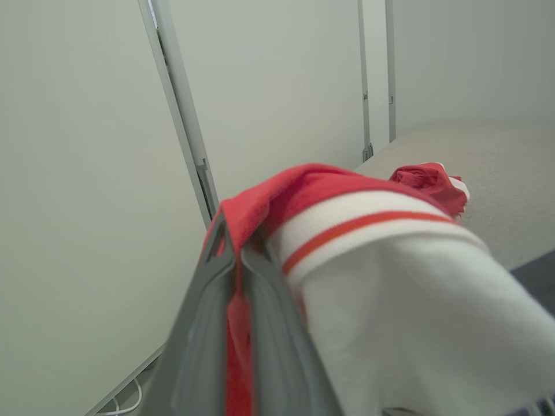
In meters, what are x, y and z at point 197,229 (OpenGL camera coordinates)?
(-0.222, -0.060, -0.767)

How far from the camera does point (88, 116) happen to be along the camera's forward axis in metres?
0.509

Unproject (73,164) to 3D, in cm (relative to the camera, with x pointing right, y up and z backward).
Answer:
(-39.7, 8.5, -50.3)

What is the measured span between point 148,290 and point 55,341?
0.214 metres

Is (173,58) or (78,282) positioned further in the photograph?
(173,58)

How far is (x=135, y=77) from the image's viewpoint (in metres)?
0.567

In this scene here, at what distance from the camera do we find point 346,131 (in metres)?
1.284

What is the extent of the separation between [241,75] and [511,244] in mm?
713

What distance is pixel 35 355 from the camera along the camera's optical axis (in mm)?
504

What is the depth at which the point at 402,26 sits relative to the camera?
117.5 centimetres

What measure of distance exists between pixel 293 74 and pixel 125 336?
3.029ft

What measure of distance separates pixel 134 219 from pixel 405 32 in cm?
125.9

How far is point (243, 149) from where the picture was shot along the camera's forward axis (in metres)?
0.845

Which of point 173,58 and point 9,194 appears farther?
point 173,58

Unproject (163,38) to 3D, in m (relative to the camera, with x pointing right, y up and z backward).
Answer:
(-0.255, 0.385, -0.597)

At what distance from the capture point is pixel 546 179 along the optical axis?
2.240 feet

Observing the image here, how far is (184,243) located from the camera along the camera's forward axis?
2.431 ft

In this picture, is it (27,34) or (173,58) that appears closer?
(27,34)

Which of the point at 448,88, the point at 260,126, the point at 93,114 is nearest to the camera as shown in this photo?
the point at 93,114

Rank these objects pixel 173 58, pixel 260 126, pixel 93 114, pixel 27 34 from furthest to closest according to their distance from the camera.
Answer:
pixel 260 126
pixel 173 58
pixel 93 114
pixel 27 34

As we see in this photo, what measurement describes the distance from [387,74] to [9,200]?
1393mm

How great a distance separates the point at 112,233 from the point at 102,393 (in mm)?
395

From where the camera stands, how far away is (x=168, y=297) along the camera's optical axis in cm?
73.3
